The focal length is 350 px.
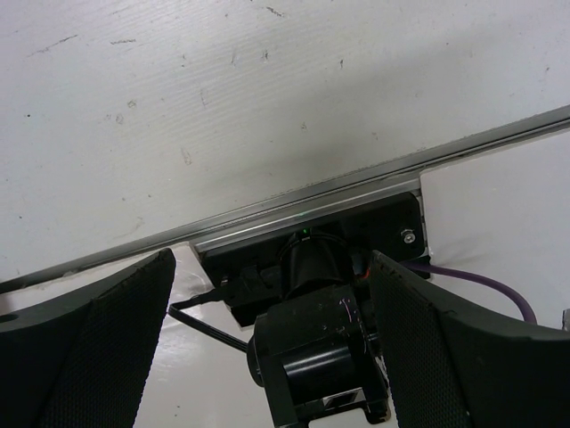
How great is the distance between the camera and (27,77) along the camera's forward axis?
9.09 inches

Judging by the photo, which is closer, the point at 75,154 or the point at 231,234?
the point at 75,154

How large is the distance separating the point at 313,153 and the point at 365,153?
0.137ft

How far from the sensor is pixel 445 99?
0.254 meters

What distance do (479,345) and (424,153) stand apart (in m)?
0.241

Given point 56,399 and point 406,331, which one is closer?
point 56,399

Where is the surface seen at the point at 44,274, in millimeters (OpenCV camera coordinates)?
(-231, 53, 332)

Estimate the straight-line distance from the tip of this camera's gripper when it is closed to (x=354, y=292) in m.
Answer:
0.081

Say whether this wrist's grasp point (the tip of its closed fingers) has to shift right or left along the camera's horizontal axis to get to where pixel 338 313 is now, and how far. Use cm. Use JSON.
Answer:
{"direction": "right", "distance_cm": 3.7}

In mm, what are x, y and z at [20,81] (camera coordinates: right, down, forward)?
(-179, -93, 232)

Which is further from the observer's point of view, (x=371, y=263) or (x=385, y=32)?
(x=385, y=32)

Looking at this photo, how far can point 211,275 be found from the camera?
1.089ft

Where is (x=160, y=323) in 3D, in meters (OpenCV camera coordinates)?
(-0.048, 0.040, 0.133)

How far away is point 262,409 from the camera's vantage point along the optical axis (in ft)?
1.598

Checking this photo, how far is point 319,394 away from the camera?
191mm

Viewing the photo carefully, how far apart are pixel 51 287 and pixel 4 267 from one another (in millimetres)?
43

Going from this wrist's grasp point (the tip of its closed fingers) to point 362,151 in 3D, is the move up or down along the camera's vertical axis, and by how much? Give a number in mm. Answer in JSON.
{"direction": "up", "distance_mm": 70}

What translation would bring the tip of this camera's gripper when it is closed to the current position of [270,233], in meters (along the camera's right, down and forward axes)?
(-0.007, -0.004, 0.163)

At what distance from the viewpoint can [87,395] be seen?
84mm

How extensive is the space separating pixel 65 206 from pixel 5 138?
64 mm

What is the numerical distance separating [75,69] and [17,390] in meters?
0.231

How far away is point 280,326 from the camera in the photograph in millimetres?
209

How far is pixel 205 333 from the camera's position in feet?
0.854

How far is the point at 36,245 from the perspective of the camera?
1.013ft

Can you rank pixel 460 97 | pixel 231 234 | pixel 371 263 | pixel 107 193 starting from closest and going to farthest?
pixel 371 263
pixel 460 97
pixel 107 193
pixel 231 234

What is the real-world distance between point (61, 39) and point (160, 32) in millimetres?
64

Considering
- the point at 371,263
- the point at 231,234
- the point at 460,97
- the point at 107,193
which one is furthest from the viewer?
the point at 231,234
